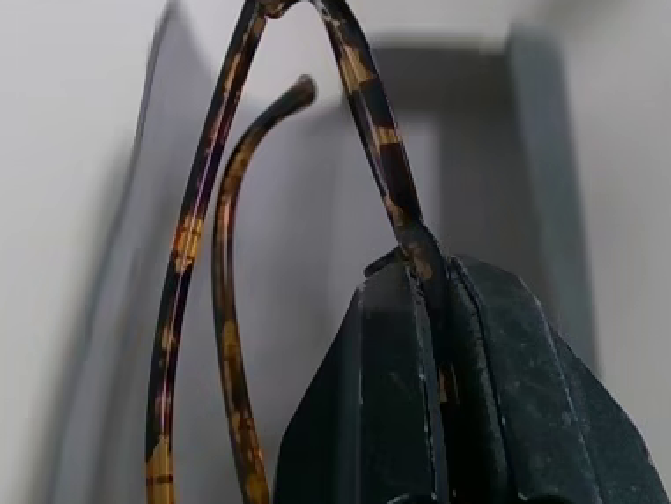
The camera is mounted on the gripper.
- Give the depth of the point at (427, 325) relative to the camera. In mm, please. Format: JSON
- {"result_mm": 77}
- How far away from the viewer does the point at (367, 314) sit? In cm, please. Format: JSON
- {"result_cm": 7.8}
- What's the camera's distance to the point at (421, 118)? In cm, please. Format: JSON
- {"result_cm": 19.2}
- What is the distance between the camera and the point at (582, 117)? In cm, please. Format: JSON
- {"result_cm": 18.7}
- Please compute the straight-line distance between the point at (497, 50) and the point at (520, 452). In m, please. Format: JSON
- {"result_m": 0.165}
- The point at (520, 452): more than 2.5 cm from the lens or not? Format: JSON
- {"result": true}
